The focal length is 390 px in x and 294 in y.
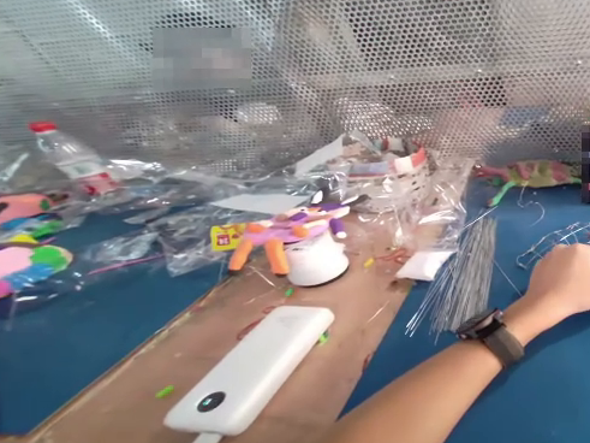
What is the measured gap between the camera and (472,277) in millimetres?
465

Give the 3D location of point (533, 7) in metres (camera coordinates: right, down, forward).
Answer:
(0.295, -0.412, 0.470)

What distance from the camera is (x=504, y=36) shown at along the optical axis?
522mm

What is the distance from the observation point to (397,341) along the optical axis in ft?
1.437

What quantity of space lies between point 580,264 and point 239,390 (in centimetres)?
34.4

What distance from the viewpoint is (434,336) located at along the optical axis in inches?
16.38

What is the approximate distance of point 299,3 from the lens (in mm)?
674

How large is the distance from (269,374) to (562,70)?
0.632m

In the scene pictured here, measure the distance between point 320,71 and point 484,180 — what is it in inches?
14.82

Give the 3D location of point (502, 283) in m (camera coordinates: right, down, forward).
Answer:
(0.218, 0.106, 0.435)

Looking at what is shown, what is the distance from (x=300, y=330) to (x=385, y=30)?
1.902ft

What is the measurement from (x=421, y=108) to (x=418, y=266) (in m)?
0.397

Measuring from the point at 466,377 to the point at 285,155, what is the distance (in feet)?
2.562

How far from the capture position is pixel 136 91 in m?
1.508

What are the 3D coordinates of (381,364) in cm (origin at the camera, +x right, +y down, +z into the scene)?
(7.6, 18.8, 42.2)

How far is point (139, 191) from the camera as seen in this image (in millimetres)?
1137

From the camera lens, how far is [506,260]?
46.7 cm

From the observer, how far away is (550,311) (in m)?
0.314
